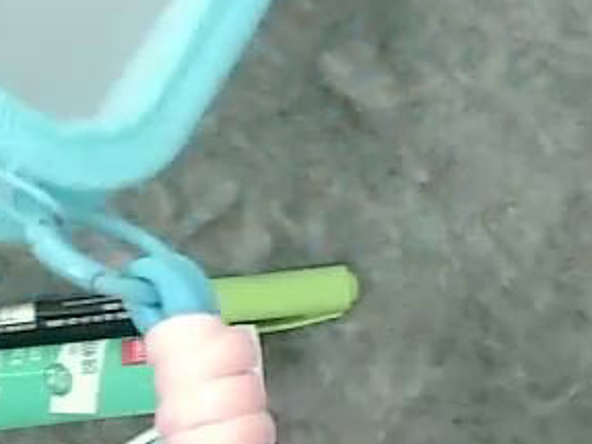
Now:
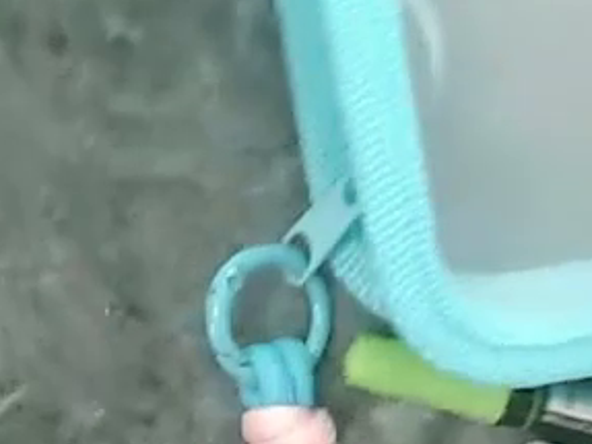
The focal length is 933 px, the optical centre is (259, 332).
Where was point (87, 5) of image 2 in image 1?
out of view
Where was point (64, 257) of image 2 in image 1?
out of view
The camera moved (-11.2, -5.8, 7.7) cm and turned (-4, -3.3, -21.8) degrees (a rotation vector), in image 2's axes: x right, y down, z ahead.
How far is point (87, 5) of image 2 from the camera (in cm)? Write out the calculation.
In image 1: out of view, so can't triangulate
Depth: about 15.7 cm
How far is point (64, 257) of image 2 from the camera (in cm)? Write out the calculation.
In image 1: out of view, so can't triangulate
Depth: about 16.1 cm
